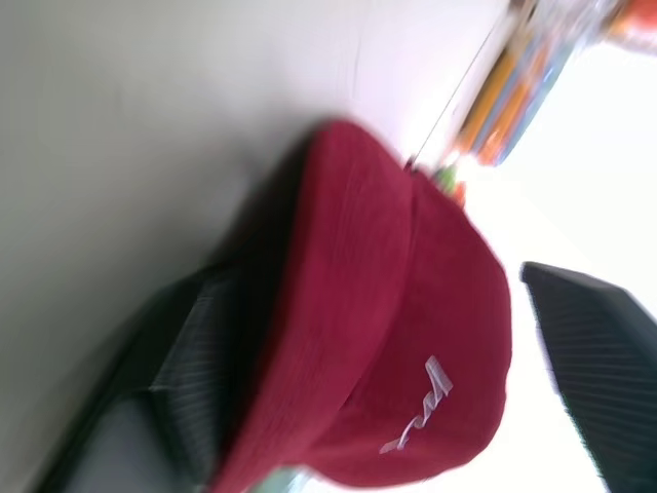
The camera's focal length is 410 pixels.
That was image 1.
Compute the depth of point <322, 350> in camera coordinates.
Roughly 0.083m
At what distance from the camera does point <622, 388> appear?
Roughly 0.066m
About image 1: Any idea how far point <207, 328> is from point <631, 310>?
Roughly 0.072m
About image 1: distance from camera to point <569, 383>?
Roughly 0.079m
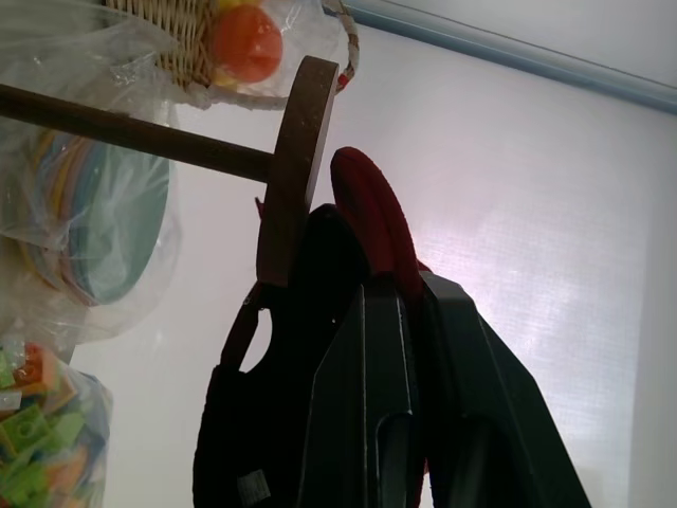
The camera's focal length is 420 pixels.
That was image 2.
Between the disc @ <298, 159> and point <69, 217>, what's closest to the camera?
The disc @ <298, 159>
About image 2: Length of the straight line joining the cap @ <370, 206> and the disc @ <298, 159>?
Roughly 0.028m
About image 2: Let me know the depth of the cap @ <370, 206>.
Roughly 0.108m
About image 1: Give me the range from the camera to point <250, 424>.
Roughly 0.074m
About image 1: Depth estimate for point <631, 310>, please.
Roughly 0.069m
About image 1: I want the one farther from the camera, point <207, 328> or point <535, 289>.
Point <535, 289>
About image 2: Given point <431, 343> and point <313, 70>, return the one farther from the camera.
Point <313, 70>
